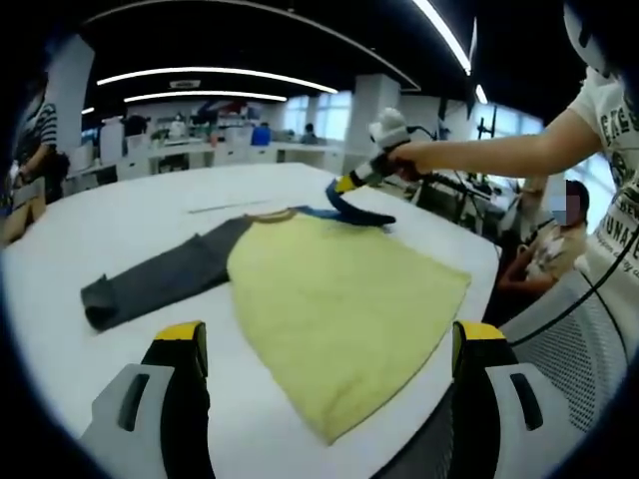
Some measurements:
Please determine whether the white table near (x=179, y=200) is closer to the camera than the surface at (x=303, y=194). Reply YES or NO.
YES.
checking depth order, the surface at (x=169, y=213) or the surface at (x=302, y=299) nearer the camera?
The surface at (x=302, y=299).
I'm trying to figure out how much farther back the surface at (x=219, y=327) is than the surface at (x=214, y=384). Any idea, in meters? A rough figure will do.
0.06 meters.
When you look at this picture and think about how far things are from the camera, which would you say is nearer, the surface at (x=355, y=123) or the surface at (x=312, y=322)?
The surface at (x=312, y=322).
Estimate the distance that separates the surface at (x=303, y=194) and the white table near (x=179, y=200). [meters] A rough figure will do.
0.39 meters.
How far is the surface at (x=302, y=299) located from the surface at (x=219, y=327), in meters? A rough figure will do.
0.11 meters.
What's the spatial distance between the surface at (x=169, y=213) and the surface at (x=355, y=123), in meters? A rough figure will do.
4.52 meters.
